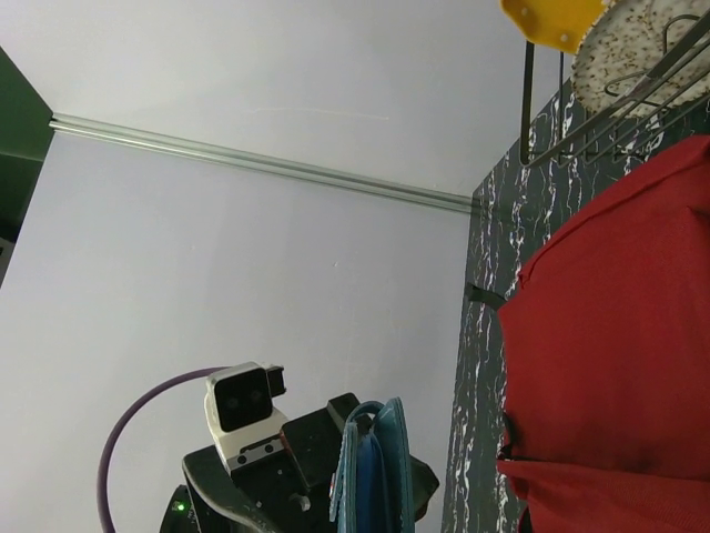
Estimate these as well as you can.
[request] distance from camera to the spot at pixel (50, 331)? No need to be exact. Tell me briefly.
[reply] The estimated depth of the spot at pixel (50, 331) from the camera is 29 inches.
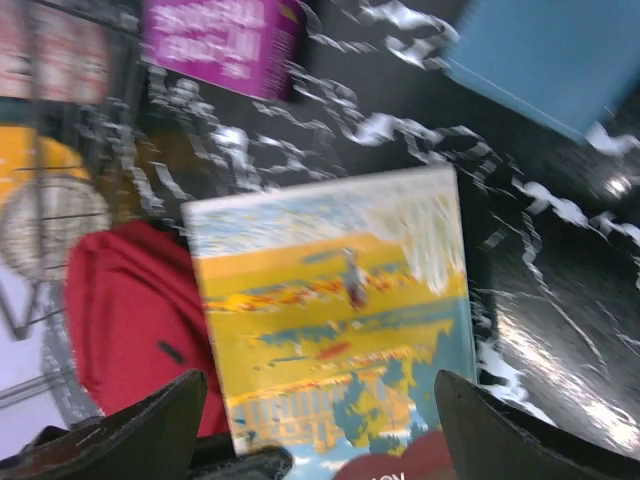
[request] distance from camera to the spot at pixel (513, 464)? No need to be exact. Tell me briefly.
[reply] The estimated depth of the spot at pixel (513, 464) from the camera is 3 inches.
